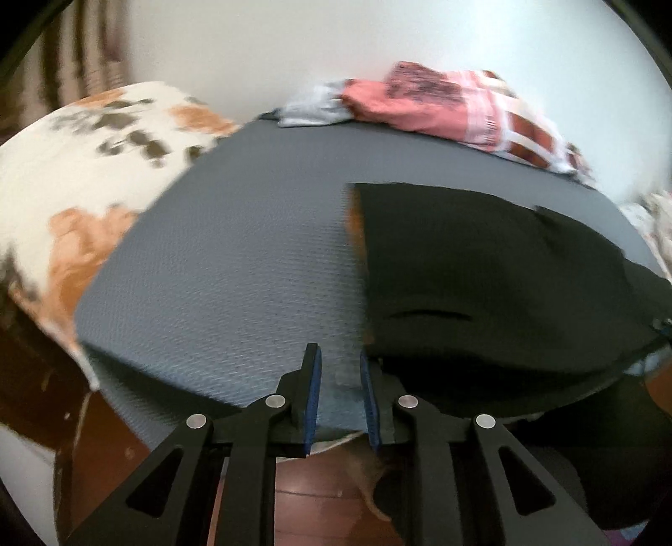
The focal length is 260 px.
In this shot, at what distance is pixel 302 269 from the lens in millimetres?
194

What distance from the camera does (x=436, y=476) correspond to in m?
0.04

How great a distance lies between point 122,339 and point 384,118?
55.0 cm

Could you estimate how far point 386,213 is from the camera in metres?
0.17

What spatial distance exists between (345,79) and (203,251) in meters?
0.51

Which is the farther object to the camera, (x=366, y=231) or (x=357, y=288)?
(x=357, y=288)

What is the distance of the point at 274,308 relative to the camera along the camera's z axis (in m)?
0.17

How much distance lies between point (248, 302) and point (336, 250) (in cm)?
8.2

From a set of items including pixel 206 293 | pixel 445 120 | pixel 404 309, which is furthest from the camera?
pixel 445 120

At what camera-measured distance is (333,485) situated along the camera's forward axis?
1.417 feet

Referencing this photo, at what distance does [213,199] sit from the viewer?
26.2 centimetres

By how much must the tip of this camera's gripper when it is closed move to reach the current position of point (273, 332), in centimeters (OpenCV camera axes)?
(-4.0, -0.4, 2.8)

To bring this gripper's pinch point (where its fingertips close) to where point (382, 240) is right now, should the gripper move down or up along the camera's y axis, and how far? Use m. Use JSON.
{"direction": "up", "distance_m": 0.061}

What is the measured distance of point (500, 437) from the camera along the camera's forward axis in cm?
5.4

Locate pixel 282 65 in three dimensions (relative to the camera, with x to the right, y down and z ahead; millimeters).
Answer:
(-138, -551, 466)

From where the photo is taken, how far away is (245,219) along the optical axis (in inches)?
9.32

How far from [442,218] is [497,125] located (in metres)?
0.44

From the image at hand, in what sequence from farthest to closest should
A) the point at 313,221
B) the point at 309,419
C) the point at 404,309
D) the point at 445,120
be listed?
the point at 445,120, the point at 313,221, the point at 404,309, the point at 309,419

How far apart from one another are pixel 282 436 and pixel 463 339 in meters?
0.09

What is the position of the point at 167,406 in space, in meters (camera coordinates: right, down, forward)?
(-0.125, 0.091, 0.145)

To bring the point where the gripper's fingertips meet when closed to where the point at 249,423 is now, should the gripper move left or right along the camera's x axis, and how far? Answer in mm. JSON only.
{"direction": "left", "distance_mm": 26}

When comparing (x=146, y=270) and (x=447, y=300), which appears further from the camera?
(x=146, y=270)

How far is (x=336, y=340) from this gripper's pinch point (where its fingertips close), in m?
0.03

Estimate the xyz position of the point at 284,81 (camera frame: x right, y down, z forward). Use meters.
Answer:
(-0.133, -0.518, 0.501)

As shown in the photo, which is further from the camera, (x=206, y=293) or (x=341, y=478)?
(x=341, y=478)

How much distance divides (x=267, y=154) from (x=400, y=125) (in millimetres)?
284

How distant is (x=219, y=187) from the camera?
0.28 metres
